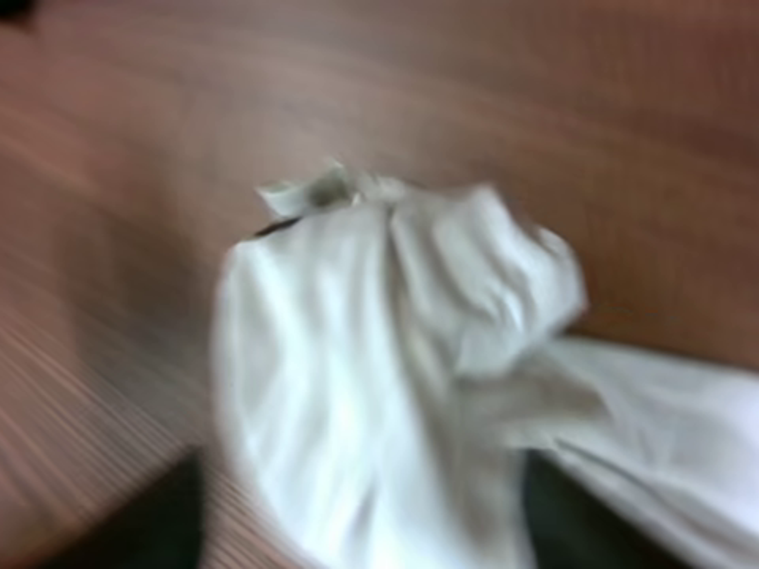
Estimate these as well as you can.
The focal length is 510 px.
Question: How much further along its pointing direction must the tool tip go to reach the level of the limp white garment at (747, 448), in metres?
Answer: Approximately 0.099 m.

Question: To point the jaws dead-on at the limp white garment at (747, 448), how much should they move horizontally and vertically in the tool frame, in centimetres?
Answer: Move the gripper 16.0 cm to the right and 8.5 cm down.

